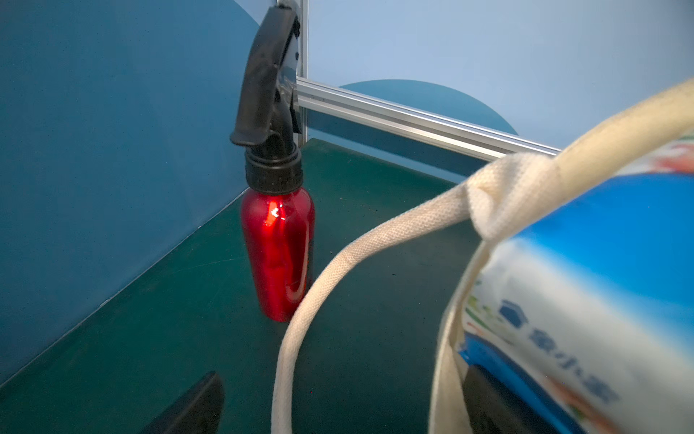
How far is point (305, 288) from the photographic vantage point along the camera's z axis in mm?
181

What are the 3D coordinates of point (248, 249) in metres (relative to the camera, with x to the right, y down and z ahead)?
(-0.061, 0.011, 0.157)

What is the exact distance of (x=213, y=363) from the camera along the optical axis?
0.571 ft

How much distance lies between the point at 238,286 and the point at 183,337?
0.05 m

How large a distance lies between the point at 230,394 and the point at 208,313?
0.06m

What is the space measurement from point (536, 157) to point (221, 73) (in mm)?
327

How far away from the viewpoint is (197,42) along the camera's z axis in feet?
0.81

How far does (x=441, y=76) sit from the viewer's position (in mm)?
334

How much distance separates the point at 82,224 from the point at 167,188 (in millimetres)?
75

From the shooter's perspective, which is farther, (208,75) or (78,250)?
(208,75)

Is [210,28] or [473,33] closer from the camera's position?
[210,28]

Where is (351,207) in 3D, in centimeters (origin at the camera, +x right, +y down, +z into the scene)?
(1.1, -2.7, 30.1)

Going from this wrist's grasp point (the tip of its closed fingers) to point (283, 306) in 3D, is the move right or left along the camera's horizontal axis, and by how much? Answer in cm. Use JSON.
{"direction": "left", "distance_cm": 4.6}

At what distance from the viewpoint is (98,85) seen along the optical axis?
0.610 ft

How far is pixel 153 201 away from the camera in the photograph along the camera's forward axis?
250mm

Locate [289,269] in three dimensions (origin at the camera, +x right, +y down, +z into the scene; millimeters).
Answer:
(-35, 23, 158)

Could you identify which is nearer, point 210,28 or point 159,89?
point 159,89

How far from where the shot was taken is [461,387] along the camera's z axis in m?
0.08

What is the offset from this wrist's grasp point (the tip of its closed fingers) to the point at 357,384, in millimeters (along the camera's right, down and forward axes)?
(10, 52, 78)

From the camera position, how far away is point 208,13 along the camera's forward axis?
9.85 inches

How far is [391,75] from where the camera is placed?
1.176 feet

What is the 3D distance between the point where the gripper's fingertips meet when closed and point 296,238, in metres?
0.07

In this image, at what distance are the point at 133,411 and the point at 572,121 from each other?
0.50 m

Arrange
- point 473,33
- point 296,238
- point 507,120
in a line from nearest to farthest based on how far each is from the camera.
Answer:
point 296,238, point 473,33, point 507,120

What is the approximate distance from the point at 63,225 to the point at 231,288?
13.5 centimetres

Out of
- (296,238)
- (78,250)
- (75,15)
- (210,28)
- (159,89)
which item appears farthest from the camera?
(210,28)

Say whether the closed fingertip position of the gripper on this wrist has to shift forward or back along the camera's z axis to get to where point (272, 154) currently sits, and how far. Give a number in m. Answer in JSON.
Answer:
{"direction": "forward", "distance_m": 0.019}
